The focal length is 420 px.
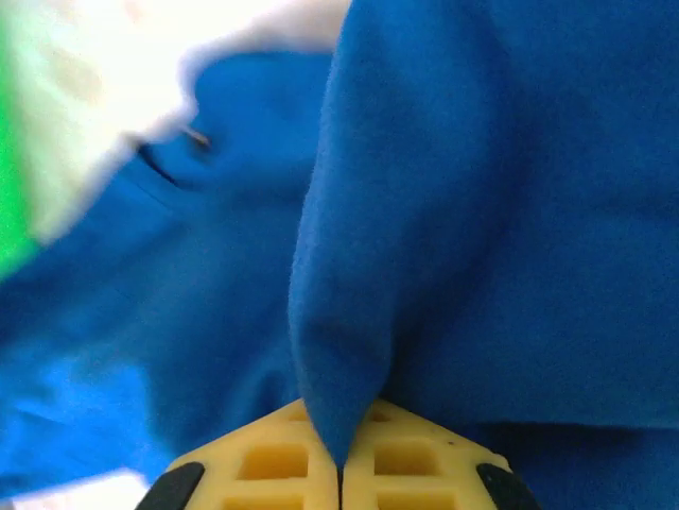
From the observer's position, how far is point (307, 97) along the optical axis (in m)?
0.22

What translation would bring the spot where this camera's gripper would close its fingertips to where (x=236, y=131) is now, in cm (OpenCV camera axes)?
(-6.1, -10.9, 14.8)

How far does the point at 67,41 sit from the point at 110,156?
124 mm

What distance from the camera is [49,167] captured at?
42.5 centimetres

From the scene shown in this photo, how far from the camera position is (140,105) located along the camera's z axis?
33.1 cm

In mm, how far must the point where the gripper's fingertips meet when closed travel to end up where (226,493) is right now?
39

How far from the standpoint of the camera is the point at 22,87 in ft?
1.44

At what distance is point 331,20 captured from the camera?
230 millimetres

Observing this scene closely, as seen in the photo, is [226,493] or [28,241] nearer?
[226,493]

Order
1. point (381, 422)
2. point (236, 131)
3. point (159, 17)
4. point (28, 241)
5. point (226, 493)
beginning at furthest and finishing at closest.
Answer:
1. point (28, 241)
2. point (159, 17)
3. point (236, 131)
4. point (381, 422)
5. point (226, 493)

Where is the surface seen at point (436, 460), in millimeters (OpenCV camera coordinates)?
(16, 32, 67)

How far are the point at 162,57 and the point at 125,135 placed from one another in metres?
0.08

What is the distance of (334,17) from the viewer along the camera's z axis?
0.23 m

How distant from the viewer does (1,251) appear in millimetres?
433

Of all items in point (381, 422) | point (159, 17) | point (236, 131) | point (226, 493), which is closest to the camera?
point (226, 493)

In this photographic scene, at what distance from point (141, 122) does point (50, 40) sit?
0.17 meters

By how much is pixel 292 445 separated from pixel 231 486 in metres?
0.01

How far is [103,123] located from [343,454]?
394 millimetres

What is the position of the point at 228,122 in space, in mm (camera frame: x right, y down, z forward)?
(-65, -80, 243)

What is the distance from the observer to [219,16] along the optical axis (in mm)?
276

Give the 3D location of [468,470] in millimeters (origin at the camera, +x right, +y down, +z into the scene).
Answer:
(19, 31, 61)

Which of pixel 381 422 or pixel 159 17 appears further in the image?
pixel 159 17

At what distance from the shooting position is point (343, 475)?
62 millimetres

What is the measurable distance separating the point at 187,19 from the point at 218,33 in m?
0.04

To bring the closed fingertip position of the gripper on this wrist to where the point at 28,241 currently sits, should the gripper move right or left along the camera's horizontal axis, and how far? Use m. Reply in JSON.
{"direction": "left", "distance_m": 0.346}

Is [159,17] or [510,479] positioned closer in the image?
[510,479]

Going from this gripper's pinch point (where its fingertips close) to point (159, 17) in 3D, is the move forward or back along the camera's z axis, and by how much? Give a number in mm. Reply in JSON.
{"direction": "forward", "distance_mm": 215}
